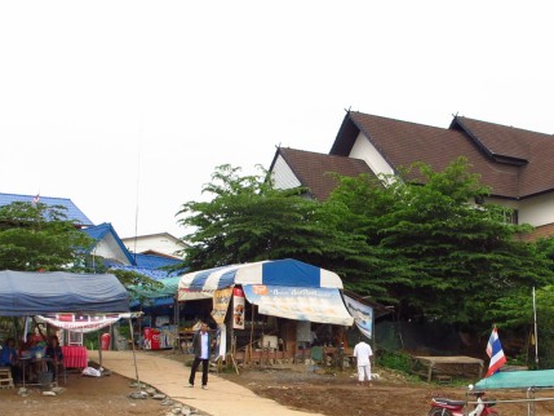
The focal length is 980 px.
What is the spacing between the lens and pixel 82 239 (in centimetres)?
2598

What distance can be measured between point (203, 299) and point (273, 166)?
37.9 feet

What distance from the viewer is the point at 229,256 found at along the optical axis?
28.6 m

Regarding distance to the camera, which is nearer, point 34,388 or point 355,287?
point 34,388

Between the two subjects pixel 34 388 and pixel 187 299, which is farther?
pixel 187 299

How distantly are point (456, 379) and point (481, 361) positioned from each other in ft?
3.08

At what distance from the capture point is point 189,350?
27.8 m

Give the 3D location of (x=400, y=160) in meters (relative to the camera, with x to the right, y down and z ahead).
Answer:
(4.64, -1.74, 36.47)

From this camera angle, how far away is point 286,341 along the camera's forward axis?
26403 mm

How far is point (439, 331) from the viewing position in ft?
96.3

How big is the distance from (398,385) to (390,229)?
6037mm

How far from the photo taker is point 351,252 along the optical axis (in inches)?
1067

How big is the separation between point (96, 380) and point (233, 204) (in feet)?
24.0

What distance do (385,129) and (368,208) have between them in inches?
367

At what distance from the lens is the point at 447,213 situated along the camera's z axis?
27988mm

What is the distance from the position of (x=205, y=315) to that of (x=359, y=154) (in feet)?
43.0

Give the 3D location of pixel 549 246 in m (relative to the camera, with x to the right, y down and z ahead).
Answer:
(9.34, 1.29, 32.89)

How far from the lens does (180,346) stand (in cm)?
2829

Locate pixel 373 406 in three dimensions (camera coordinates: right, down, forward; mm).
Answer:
(2137, 4377, 21212)

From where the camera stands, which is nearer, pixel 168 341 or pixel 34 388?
pixel 34 388

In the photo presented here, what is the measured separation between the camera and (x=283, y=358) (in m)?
25.3
